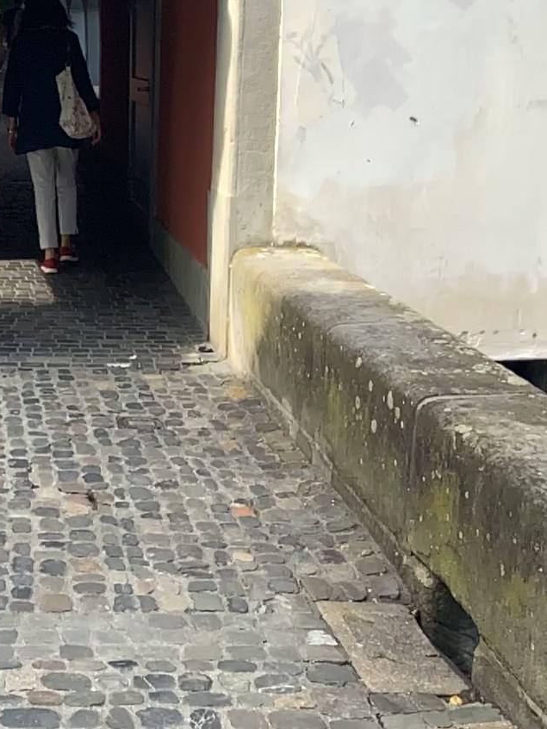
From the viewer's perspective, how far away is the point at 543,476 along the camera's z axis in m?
3.35

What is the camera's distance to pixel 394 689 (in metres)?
3.56

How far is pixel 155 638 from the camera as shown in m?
3.71

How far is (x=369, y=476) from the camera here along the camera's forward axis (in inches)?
183

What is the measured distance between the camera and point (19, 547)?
422 centimetres

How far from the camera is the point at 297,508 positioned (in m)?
4.88

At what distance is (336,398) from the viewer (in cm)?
489

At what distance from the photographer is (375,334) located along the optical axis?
464 centimetres
